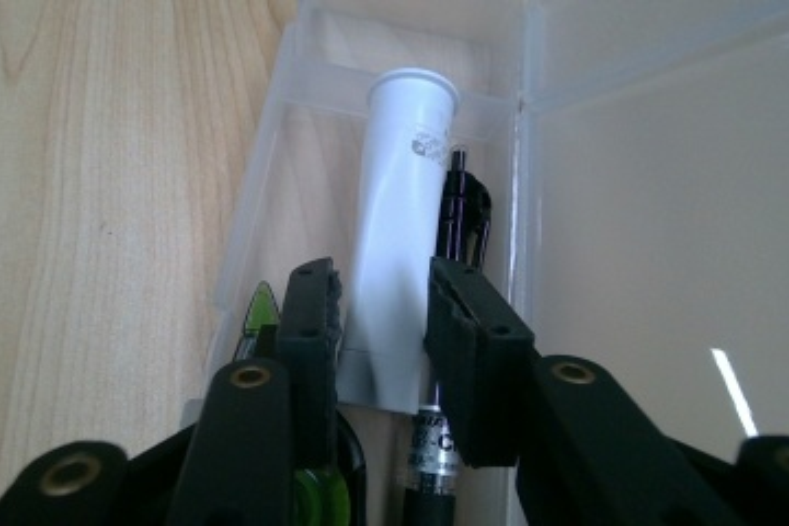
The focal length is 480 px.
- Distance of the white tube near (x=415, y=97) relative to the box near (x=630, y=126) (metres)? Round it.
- 0.07 m
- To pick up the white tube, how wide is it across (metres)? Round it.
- 0.02 m
